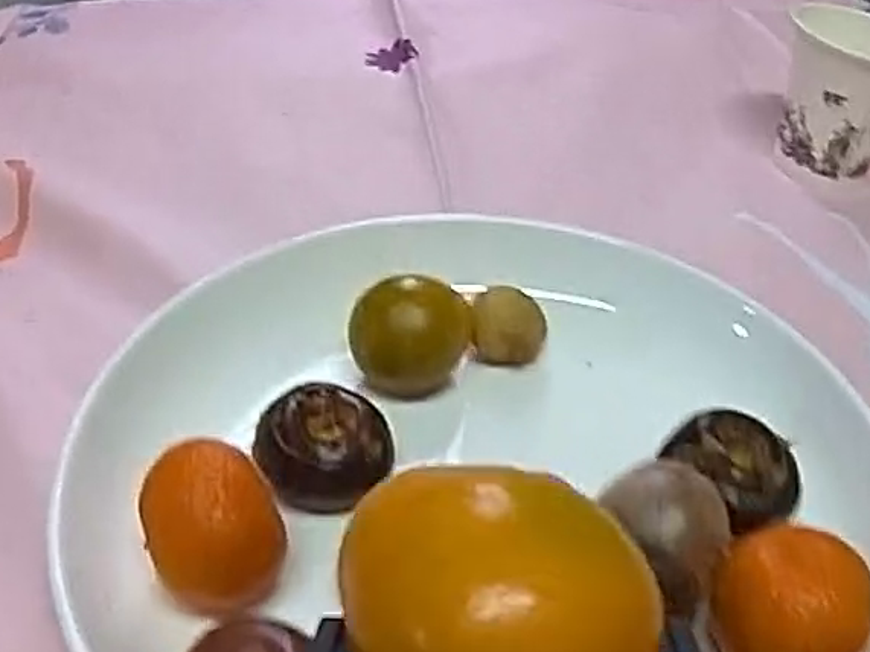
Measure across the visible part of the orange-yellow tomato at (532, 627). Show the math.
True span ≈ 3.6 cm
Endpoints: (348, 627), (662, 627)
Span in the image = 662 - 348 = 314 px
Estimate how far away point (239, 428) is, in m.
0.29
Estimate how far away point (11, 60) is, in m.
0.46
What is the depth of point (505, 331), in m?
0.32
